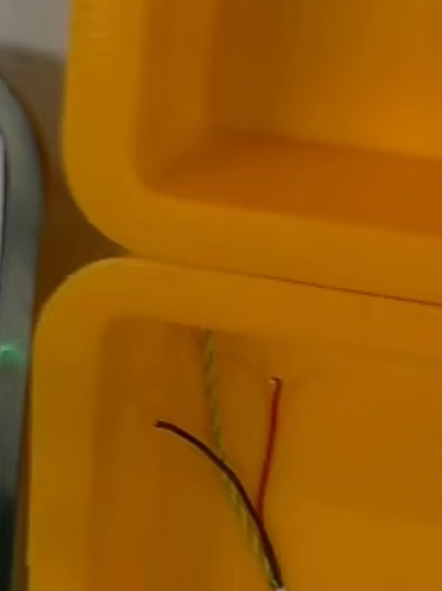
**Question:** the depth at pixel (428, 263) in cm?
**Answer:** 18.8 centimetres

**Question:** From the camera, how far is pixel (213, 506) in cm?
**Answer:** 29.6 centimetres

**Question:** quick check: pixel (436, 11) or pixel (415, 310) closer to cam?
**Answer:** pixel (415, 310)

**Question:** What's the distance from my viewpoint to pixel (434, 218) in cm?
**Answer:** 20.1 centimetres

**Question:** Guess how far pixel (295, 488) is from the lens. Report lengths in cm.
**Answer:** 28.9 centimetres

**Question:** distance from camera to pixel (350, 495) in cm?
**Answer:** 28.6 centimetres

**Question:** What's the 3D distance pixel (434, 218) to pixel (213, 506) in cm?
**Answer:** 14.2 centimetres

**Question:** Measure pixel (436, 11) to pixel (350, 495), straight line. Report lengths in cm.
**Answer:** 15.7 centimetres

